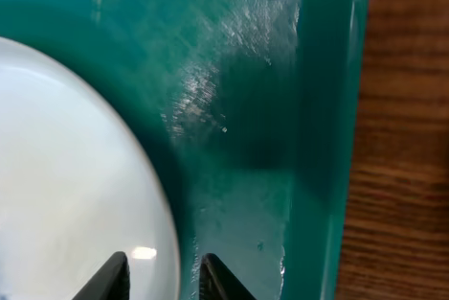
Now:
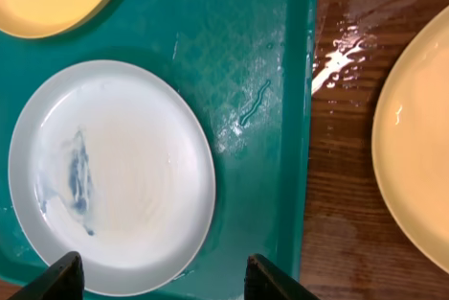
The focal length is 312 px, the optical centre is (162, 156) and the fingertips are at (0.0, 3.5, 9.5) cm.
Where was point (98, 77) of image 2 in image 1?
out of view
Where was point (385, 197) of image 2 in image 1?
out of view
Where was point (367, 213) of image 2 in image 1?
[435, 287]
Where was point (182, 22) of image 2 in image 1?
out of view
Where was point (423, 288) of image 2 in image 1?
out of view
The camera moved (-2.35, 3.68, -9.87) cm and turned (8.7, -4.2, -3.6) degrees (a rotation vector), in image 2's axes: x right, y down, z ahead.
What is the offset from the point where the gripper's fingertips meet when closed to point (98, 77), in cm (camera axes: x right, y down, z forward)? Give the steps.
Same point in image 1: out of view, so can't triangulate
Depth by eye ≈ 24.9 cm
Right of the camera = (x − centre x) × depth ÷ focal length = (98 − 162) × 24.9 ÷ 312 = -5.1 cm
Down from the camera = (y − centre y) × depth ÷ focal length = (77 − 156) × 24.9 ÷ 312 = -6.3 cm
Offset = (right, down, depth) − fingertips = (-5.1, -6.3, 24.9) − (0.0, 3.5, 9.5) = (-5.1, -9.8, 15.4) cm
Is that point where the fingertips would close? no
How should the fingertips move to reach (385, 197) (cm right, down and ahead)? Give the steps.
Same point in image 1: out of view, so can't triangulate
Depth by eye ≈ 18.3 cm
Right of the camera ≈ 13.2 cm
Down from the camera ≈ 2.5 cm
Offset = (right, down, depth) − fingertips = (13.2, 2.5, 18.3) − (0.0, 3.5, 9.5) = (13.2, -1.0, 8.8) cm
Is that point where the fingertips would close? no
